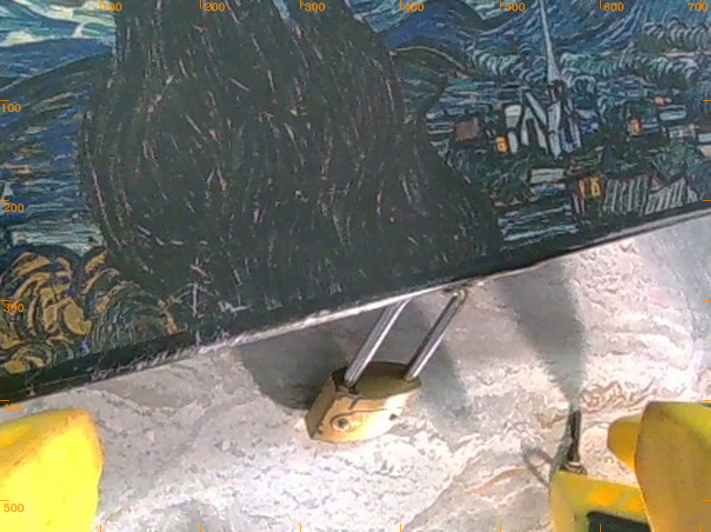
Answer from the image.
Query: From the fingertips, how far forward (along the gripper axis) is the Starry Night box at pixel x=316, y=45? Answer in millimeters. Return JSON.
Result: {"value_mm": 53}
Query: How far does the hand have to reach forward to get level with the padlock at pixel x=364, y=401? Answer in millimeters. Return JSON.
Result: {"value_mm": 83}
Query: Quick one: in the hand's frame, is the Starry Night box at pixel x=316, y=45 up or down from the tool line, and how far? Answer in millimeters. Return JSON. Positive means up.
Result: {"up_mm": 43}
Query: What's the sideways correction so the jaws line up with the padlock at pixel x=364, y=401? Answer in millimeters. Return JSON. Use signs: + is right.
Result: {"right_mm": 3}
